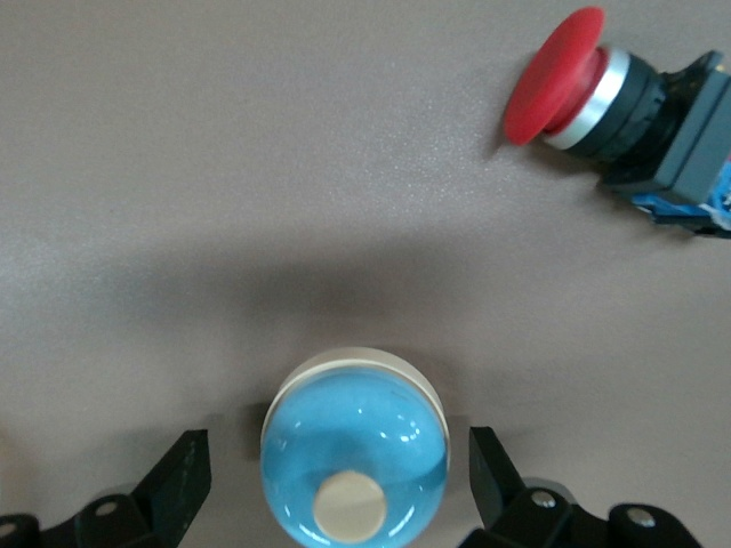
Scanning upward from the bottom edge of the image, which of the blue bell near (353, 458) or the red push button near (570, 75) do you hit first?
The blue bell.
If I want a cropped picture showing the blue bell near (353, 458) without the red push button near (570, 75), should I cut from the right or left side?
Right.
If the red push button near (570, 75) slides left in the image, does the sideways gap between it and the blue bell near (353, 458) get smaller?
Yes.
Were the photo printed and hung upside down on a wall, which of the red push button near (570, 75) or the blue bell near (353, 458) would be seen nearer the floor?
The red push button.
